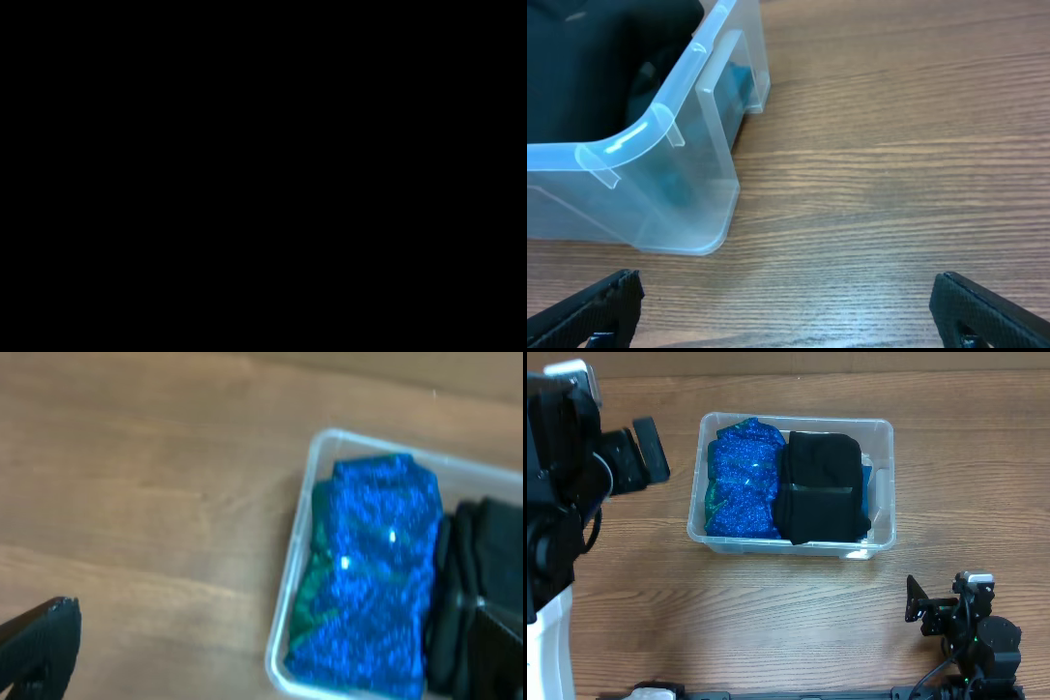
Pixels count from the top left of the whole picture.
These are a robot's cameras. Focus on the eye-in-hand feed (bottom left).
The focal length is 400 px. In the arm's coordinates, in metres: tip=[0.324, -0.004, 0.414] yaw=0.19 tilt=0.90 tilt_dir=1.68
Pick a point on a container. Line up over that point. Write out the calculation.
Container: pixel (293, 564)
Where the gripper would land: (234, 660)
Gap right in the image ≈ 0.051 m
Gap up in the image ≈ 0.086 m
Image right, in the arm's axes = (cos(yaw), sin(yaw)) = (cos(0.19), sin(0.19)) = (0.982, 0.189)
Image up, in the arm's axes = (-sin(yaw), cos(yaw)) = (-0.189, 0.982)
Move = gap right · image right + gap up · image up = 0.051 · (0.982, 0.189) + 0.086 · (-0.189, 0.982) = (0.034, 0.094) m
New position = tip + move = (0.324, -0.004) + (0.034, 0.094) = (0.358, 0.090) m
Distance to move = √(0.034² + 0.094²) = 0.100 m
Already lined up (within 0.02 m)? 0.100 ≥ 0.02, so no
